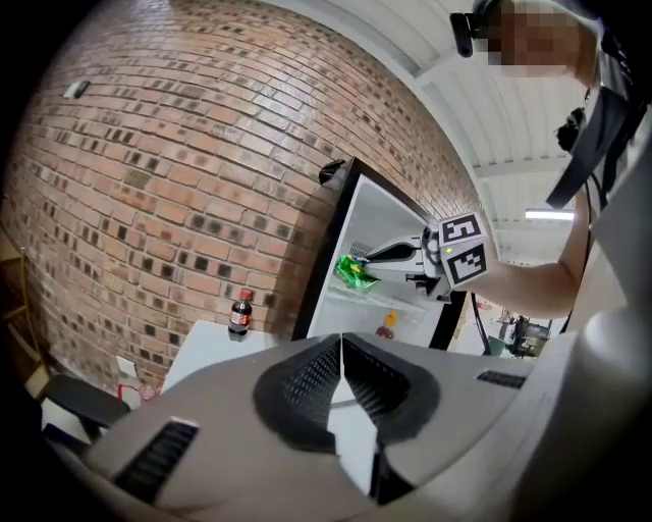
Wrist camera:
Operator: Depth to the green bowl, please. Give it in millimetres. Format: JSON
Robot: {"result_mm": null}
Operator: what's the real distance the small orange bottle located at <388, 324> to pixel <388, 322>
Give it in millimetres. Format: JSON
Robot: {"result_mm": 6}
